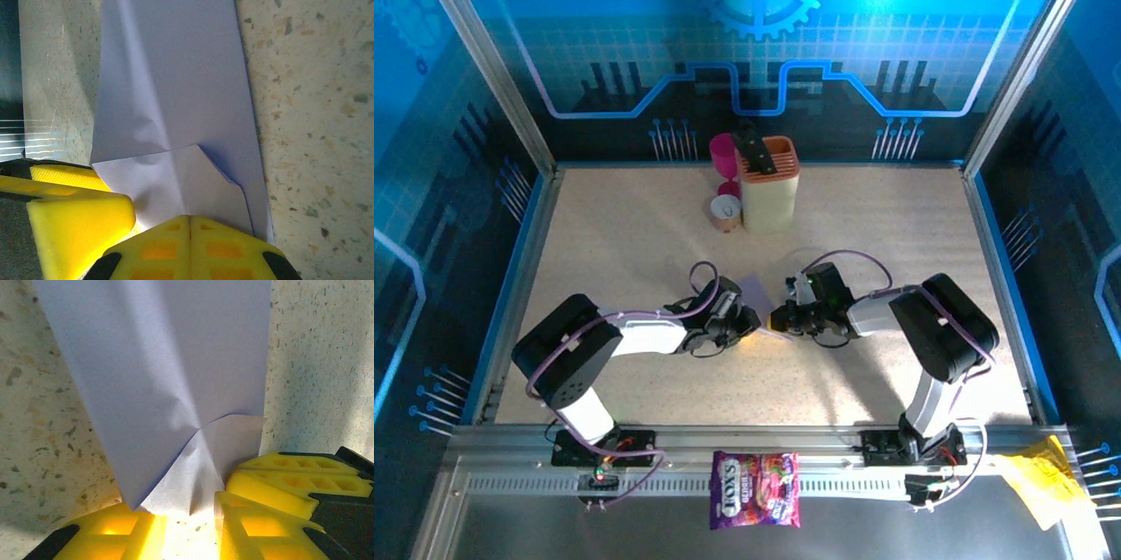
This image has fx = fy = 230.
Q: Before approaching the paper at (169, 367), how far must I move horizontally and vertically to be lined up?
Options: left 8 millimeters, then up 52 millimeters | left 8 millimeters, then down 52 millimeters
A: left 8 millimeters, then up 52 millimeters
Q: Distance from the jaw tips to the paper at (169, 367) along the approach axis?
Options: 13 millimeters | 26 millimeters
A: 13 millimeters
